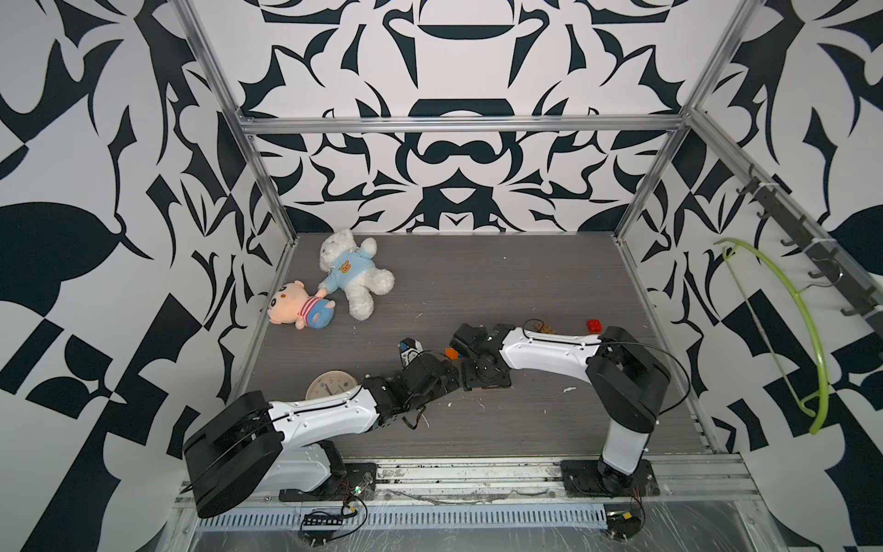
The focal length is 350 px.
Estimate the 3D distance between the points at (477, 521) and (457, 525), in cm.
4.0
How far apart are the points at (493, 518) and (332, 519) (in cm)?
33.8
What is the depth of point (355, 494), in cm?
72.6
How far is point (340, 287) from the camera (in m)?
1.042
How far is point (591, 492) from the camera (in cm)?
73.9
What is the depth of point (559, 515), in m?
0.720
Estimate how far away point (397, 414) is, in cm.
61.5
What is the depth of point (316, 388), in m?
0.851
